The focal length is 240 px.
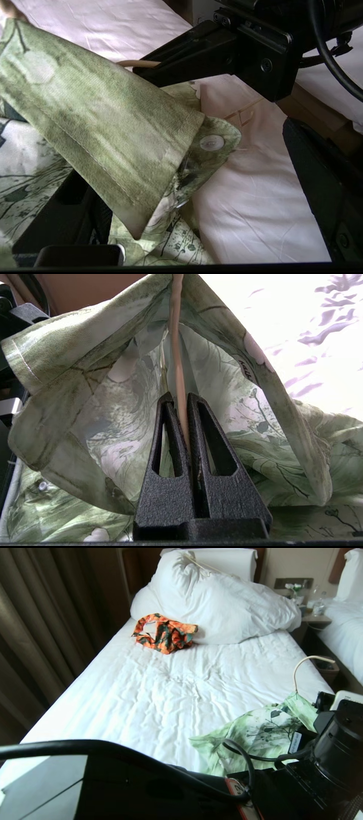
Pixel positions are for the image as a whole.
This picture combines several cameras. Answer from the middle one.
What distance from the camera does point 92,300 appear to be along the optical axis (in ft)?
4.556

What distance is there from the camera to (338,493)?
0.229 metres

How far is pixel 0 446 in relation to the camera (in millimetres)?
409

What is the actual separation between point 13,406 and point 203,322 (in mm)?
532

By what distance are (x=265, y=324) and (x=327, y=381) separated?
0.655 feet

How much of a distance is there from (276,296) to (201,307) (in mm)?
549

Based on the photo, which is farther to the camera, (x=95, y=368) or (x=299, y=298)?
(x=299, y=298)

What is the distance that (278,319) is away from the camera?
50.5 cm

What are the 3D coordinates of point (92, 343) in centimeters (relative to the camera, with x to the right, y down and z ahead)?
(-4.2, -3.1, 11.2)

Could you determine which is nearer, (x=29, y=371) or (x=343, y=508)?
(x=29, y=371)

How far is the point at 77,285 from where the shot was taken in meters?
1.318

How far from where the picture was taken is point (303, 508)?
0.786 ft

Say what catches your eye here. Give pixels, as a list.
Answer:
- thin cream-coloured hanger (177, 349)

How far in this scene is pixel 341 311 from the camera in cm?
47.7

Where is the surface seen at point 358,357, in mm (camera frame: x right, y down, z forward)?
(265, -80, 382)

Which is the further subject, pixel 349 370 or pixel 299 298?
pixel 299 298

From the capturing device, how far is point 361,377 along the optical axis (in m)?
0.352

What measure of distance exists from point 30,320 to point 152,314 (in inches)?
3.11
